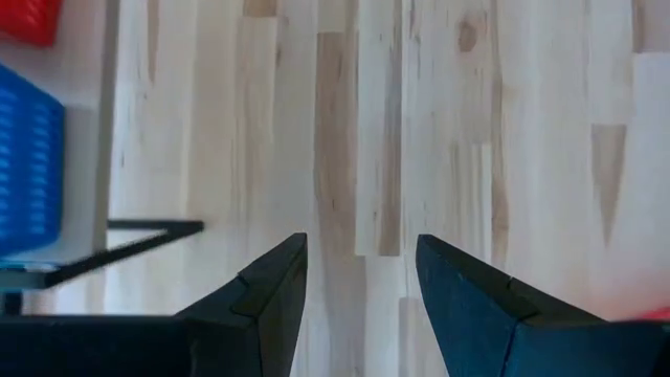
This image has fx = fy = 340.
Lateral offset, tool tip to the red basket @ column 19, row 25? -> left 19.3 centimeters
Should the end effector go left or right so it's aligned with the blue basket @ column 31, row 111? -> left
How much more forward travel do the fingers need to be level with the red basket @ column 19, row 25? -> 11.7 centimeters
Tell me how much farther the gripper must advance to line up with the blue basket @ column 31, row 111. -> 9.6 centimeters
